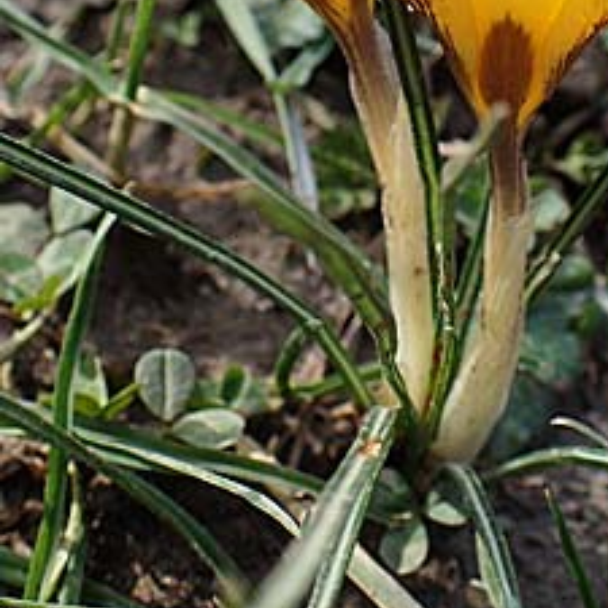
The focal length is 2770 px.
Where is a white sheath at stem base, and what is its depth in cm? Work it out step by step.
Location: (398, 206)
Endpoints: (371, 25), (422, 412)
Apparent size = √((422 − 371)² + (412 − 25)²) = 390 px
True size ≈ 4.5 cm
Depth = focal length × true size ÷ apparent size = 2770 × 4.5 ÷ 390 = 32.0 cm
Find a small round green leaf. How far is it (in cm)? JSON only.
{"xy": [166, 382], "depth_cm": 34.1}
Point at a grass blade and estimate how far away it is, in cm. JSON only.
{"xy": [63, 417], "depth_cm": 32.3}
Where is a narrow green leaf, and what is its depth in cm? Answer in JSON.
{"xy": [322, 528], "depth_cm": 26.4}
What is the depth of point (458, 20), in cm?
29.0
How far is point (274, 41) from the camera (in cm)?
40.7
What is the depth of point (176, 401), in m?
0.340
